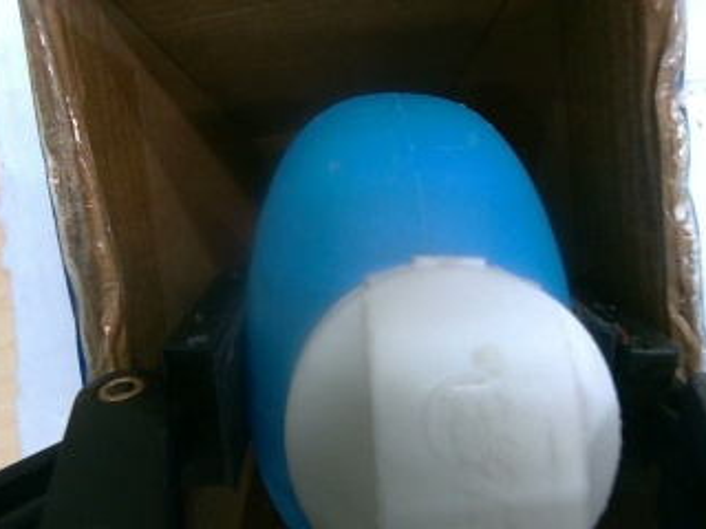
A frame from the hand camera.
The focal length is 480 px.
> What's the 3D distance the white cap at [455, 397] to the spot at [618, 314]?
40mm
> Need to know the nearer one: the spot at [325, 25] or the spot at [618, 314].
The spot at [618, 314]
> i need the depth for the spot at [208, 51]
122mm
